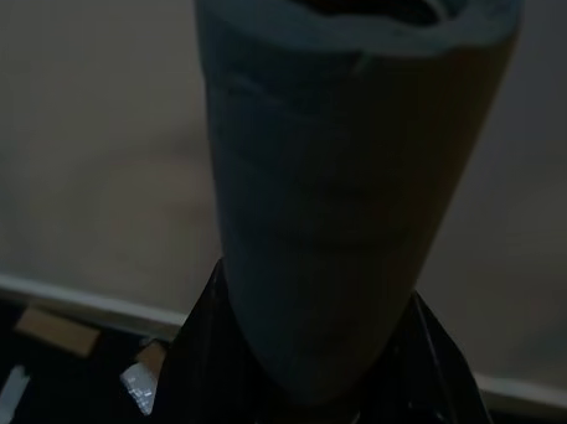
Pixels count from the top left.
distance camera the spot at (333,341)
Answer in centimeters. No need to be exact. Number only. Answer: 6
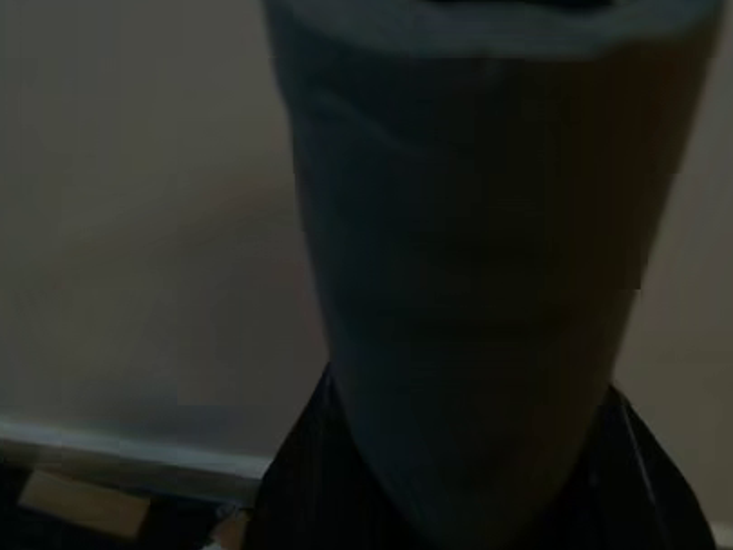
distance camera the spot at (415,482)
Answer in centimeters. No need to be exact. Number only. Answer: 7
